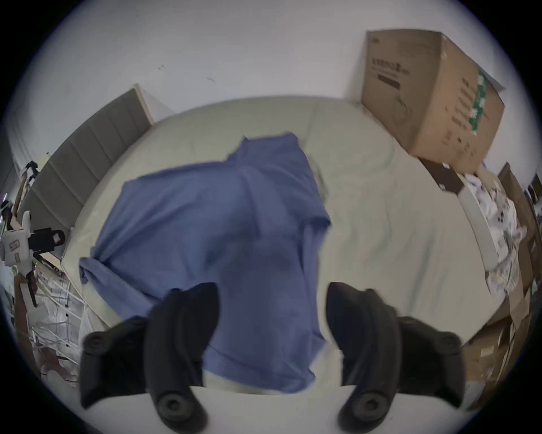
Prompt: What distance is the spot at pixel (x=362, y=267) from the camera at in centimeters? Leave out the unit.
Response: 23.4

Prompt: Can you tell how far the spot at pixel (x=327, y=195) is from the camera in centimeters? Leave out the unit.
Response: 32.2

Prompt: I'm trying to tell which is farther from the camera, the spot at pixel (x=350, y=141) or the spot at pixel (x=336, y=250).
Response: spot at pixel (x=350, y=141)

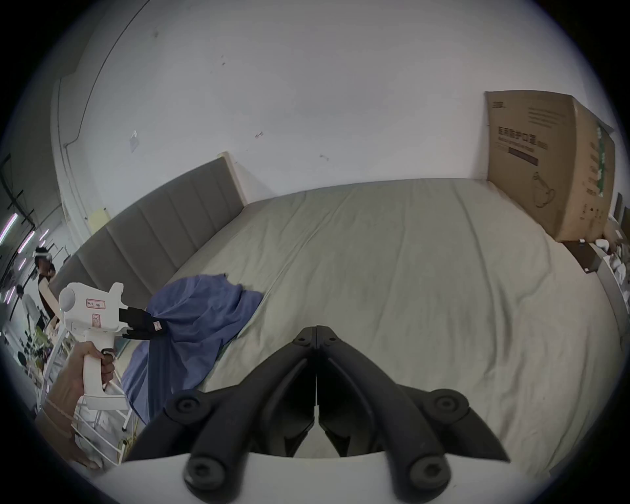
Prompt: What distance is the spot at pixel (x=243, y=136) from the camera at in centimeters? Leave out the unit.
Response: 91.2

Prompt: Can you tell how far the spot at pixel (x=189, y=337) is from the camera in centimeters? Leave out the unit.
Response: 35.5

Prompt: I'm trying to tell which is farther from the camera, the spot at pixel (x=327, y=264) or the spot at pixel (x=298, y=167).
Response: spot at pixel (x=298, y=167)

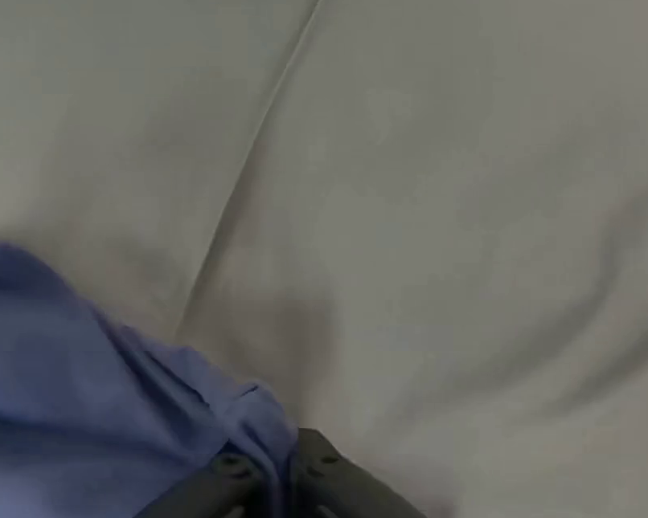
Prompt: What distance is the spot at pixel (x=560, y=374) from the camera at in centimeters? Leave out the unit.
Response: 17.0

Prompt: Can you tell how far the spot at pixel (x=574, y=433) is from the camera in centimeters? Leave out the unit.
Response: 16.2

Prompt: I'm trying to tell which is farther from the camera, the spot at pixel (x=385, y=241) or the spot at pixel (x=385, y=29).
Response: spot at pixel (x=385, y=29)

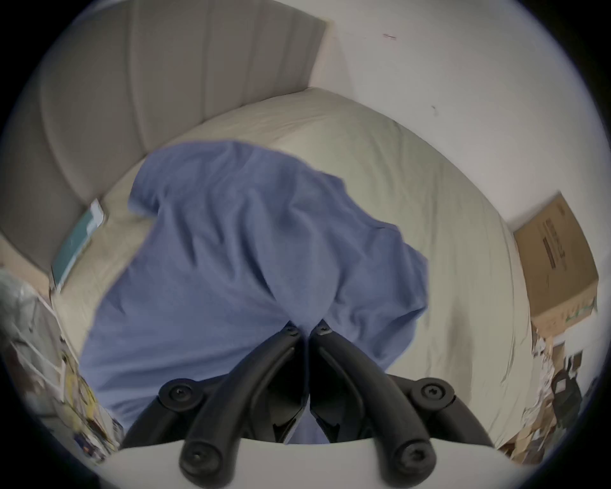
Prompt: What distance is the spot at pixel (x=447, y=183) from the camera at in centimeters? Leave out the unit.
Response: 47.7

Prompt: Can you tell how far the spot at pixel (x=437, y=262) is from the camera in centimeters? Leave out the unit.
Response: 27.9

Prompt: I'm trying to tell which is farther from the camera, the spot at pixel (x=252, y=95) or the spot at pixel (x=220, y=296).
Response: spot at pixel (x=252, y=95)

